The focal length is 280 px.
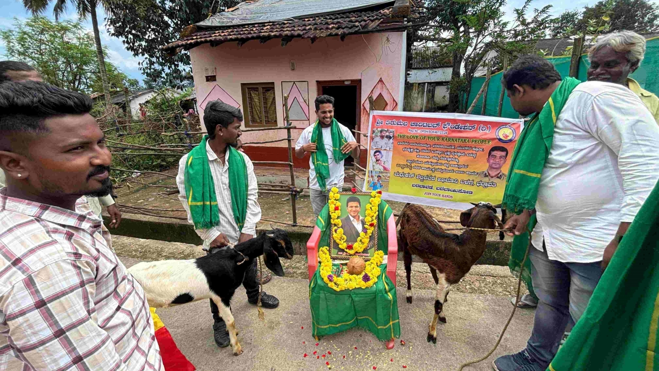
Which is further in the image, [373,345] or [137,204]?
[137,204]

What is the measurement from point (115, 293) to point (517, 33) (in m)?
12.4

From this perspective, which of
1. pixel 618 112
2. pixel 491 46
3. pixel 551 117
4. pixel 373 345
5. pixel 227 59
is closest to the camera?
pixel 618 112

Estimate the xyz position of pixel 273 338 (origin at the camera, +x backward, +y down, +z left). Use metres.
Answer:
(-2.60, 1.42, 0.52)

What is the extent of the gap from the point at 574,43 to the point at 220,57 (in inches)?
269

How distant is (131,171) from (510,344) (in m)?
6.10

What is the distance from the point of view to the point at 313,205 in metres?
3.88

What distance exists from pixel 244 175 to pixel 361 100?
465 centimetres

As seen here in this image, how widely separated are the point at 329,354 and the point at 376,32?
19.2 ft

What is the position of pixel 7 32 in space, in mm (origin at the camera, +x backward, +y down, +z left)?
(-15523, -8457, 17779)

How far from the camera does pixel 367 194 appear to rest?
3121 millimetres

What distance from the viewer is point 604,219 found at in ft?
5.20

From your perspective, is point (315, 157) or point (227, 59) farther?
point (227, 59)

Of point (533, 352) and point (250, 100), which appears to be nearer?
point (533, 352)

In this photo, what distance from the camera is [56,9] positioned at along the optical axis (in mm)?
13508

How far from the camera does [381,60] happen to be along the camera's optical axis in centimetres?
605

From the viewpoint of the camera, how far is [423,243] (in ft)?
8.68

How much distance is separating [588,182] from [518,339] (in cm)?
167

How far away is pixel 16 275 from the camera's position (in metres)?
0.73

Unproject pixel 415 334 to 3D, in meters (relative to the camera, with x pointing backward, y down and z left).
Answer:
(-2.59, 1.37, -0.80)

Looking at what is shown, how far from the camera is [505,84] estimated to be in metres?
1.80

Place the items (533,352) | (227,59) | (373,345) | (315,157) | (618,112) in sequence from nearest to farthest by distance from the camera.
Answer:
(618,112) → (533,352) → (373,345) → (315,157) → (227,59)

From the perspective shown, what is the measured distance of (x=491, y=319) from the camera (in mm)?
2727
